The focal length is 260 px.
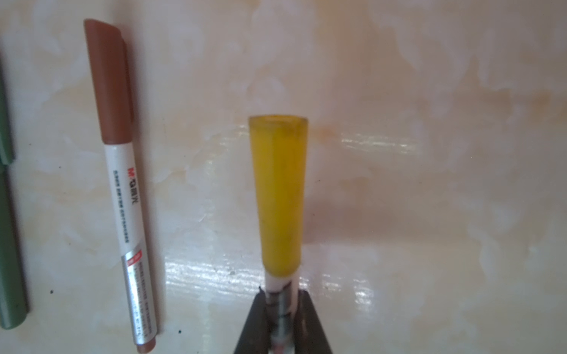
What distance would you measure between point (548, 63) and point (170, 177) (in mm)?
154

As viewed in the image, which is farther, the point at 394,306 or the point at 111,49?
the point at 394,306

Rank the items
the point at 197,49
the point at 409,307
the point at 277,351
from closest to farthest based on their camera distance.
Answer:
the point at 277,351 < the point at 197,49 < the point at 409,307

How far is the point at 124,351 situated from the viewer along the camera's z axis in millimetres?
147

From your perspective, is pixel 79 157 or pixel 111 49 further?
pixel 79 157

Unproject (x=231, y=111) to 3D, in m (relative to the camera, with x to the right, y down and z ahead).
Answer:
(-0.022, -0.026, 0.104)

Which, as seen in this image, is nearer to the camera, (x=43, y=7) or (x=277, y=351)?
(x=277, y=351)

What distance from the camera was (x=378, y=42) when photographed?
9.3cm

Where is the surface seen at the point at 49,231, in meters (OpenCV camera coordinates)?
(-0.119, 0.025, 0.130)

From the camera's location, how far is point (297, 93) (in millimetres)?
100

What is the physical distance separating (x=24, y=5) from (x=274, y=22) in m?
0.11

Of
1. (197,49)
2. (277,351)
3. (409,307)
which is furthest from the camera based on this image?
(409,307)

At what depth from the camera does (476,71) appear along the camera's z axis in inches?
3.63

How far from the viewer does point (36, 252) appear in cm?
13.4

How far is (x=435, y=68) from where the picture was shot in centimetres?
9.3

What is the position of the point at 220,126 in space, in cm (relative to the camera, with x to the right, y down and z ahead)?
(-2.7, -2.1, 10.7)

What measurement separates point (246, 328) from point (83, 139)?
0.11 metres

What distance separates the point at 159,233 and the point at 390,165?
0.359ft

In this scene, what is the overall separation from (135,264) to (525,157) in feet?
0.55

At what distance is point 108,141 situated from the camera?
10.0cm

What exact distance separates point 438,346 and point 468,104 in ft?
0.34

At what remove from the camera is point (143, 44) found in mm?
100

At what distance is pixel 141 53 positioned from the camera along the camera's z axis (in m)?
0.10
